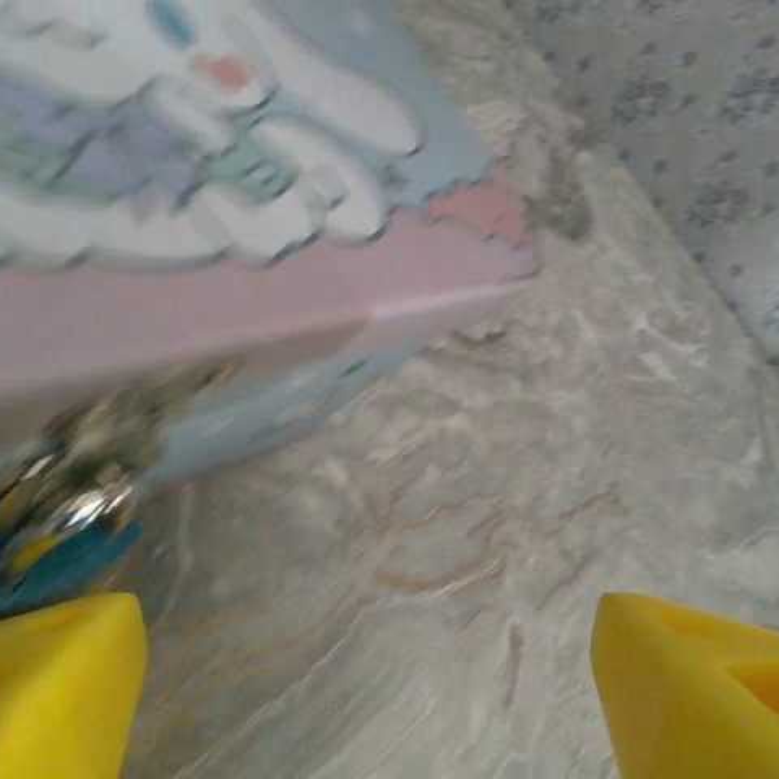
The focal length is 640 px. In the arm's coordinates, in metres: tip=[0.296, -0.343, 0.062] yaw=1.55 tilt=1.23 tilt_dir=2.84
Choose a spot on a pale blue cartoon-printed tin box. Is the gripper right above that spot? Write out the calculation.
Pale blue cartoon-printed tin box: at (96, 195)
Where the gripper would land: (223, 691)
Error right in the picture ≈ -0.058 m
Error up in the picture ≈ 0.024 m
Picture right, in the arm's axes = (cos(yaw), sin(yaw)) = (cos(1.55), sin(1.55)) = (0.021, 1.000)
Picture up, in the arm's axes = (-sin(yaw), cos(yaw)) = (-1.000, 0.021)
Move = error right · picture right + error up · picture up = -0.058 · (0.021, 1.000) + 0.024 · (-1.000, 0.021) = (-0.025, -0.057) m
New position = tip + move = (0.296, -0.343) + (-0.025, -0.057) = (0.271, -0.400) m
Length of the move = √((-0.025)² + (-0.057)²) = 0.062 m
Lined up (within 0.02 m)? 0.062 ≥ 0.02, so no
